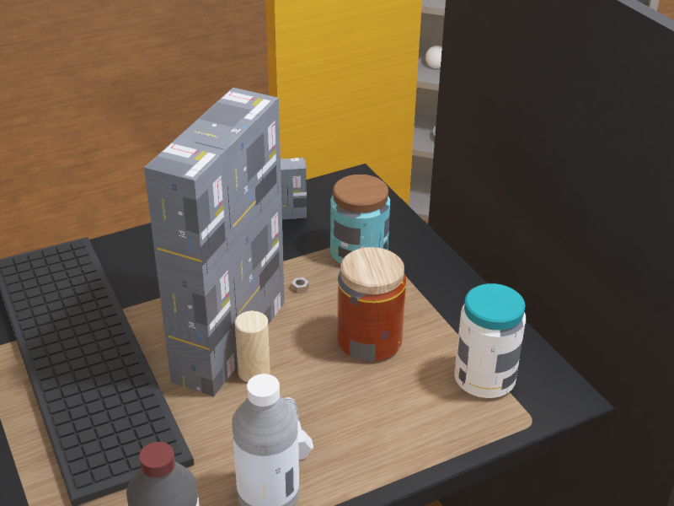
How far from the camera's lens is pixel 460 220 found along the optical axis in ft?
5.281

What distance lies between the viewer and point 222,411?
1.135m

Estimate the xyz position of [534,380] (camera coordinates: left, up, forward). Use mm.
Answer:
(-230, -149, 1178)

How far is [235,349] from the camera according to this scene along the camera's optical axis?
1174 millimetres

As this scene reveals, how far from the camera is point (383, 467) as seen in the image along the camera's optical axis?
1.071 metres

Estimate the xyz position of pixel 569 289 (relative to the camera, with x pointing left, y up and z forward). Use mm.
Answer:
(-321, -51, 1392)

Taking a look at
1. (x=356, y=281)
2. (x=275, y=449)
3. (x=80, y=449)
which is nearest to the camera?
(x=275, y=449)

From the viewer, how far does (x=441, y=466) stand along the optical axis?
1.073 meters

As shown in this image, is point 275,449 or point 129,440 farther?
point 129,440

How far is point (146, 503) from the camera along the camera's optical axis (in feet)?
2.917

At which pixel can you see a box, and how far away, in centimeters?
(217,234), 105.2 centimeters

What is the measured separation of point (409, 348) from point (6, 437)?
0.472 meters

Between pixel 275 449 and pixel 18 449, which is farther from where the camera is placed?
pixel 18 449

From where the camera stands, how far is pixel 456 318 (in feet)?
4.152

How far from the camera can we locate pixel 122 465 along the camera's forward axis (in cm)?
104.8

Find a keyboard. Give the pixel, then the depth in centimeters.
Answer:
(85, 368), 116.2 centimeters

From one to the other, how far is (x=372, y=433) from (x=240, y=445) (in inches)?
7.67

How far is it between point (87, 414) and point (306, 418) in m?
0.240

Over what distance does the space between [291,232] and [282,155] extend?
984 mm
